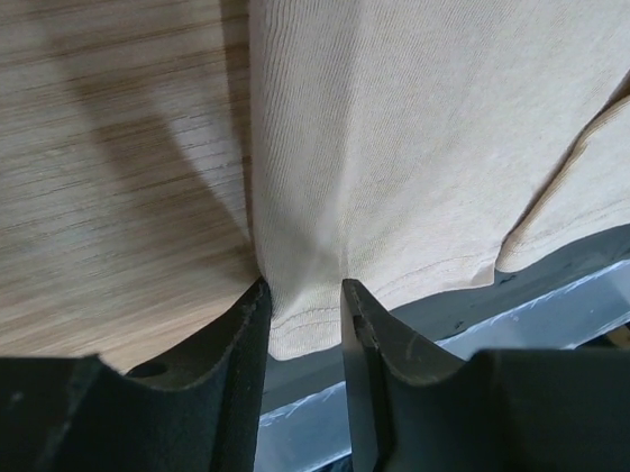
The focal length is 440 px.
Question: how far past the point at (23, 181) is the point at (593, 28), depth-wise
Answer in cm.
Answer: 2.7

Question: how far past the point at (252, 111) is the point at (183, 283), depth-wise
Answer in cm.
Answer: 4.0

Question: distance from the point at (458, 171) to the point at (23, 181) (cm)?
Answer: 11.1

